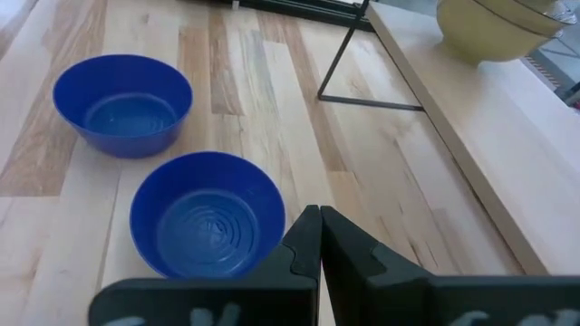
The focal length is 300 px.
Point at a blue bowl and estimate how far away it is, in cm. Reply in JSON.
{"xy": [123, 95], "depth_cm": 32.8}
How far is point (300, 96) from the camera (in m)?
0.433
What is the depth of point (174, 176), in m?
0.258
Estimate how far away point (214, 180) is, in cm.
28.3
